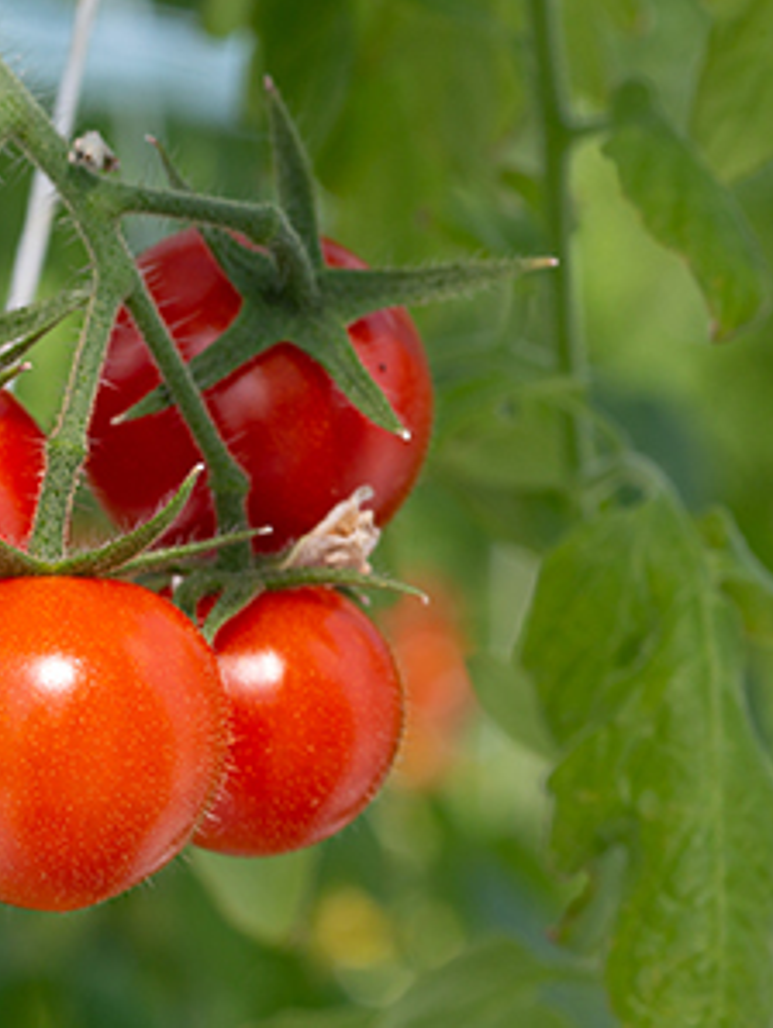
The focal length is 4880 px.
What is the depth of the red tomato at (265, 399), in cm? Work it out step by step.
Edge pixels: (96, 392), (434, 392)
True size ≈ 3.2 cm
Apparent size = 434 − 96 = 338 px
Depth = focal length × true size / apparent size = 4880 × 3.2 / 338 = 46.2 cm
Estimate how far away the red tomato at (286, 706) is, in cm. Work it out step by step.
Edge pixels: (299, 587), (299, 849)
True size ≈ 2.4 cm
Apparent size = 849 − 587 = 262 px
Depth = focal length × true size / apparent size = 4880 × 2.4 / 262 = 44.7 cm
